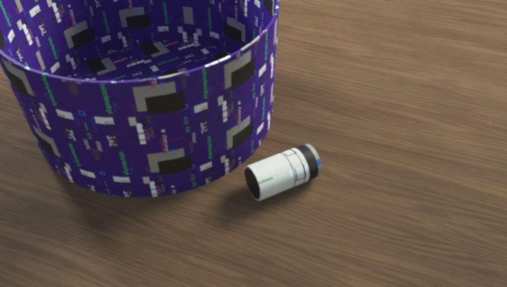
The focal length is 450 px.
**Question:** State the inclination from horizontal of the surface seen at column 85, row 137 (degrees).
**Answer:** 90°

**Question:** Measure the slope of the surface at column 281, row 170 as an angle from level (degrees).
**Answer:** 30°

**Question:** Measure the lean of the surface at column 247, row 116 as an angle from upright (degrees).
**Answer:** 0°

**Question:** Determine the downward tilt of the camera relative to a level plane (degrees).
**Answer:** 45°

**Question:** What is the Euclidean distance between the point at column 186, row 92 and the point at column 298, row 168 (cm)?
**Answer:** 10 cm

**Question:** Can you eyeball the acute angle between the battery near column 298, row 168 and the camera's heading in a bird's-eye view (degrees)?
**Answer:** 62°

